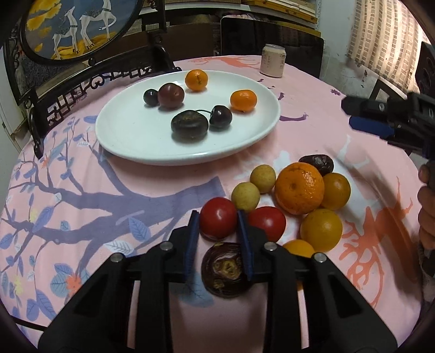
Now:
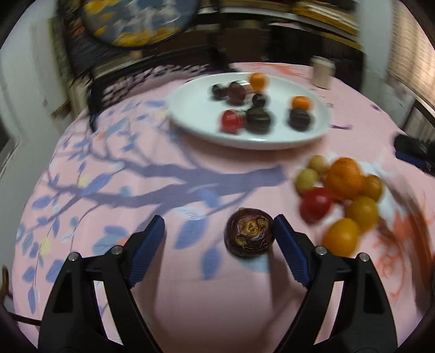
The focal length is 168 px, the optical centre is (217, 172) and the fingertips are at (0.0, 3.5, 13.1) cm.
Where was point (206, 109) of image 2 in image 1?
[139, 120]
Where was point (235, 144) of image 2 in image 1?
[165, 162]
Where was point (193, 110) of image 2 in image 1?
[123, 125]
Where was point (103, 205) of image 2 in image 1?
[50, 242]
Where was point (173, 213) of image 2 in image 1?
[105, 248]
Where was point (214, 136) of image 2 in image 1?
[141, 156]
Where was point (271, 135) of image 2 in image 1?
[205, 143]
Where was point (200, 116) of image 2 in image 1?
[130, 131]
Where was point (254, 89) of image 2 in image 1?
[192, 89]
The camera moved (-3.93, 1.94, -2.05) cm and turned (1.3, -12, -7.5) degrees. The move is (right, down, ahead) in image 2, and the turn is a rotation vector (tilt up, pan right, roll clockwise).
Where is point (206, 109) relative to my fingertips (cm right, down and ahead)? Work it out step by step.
In image 1: (139, 120)
Lens distortion: too large to triangulate
Depth ≈ 25.8 cm
Right of the camera ≈ -1.7 cm
Down from the camera ≈ -10.1 cm
From the fingertips = (right, down, depth) - fingertips = (-1.7, -10.1, 25.8) - (0.0, 3.5, 13.1) = (-1.7, -13.6, 12.7) cm
Between the fingers? no
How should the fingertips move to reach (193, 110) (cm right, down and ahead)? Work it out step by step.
In image 1: (123, 125)
Lens distortion: too large to triangulate
Depth ≈ 25.0 cm
Right of the camera ≈ -3.8 cm
Down from the camera ≈ -9.7 cm
From the fingertips = (right, down, depth) - fingertips = (-3.8, -9.7, 25.0) - (0.0, 3.5, 13.1) = (-3.8, -13.2, 11.9) cm
Between the fingers? no
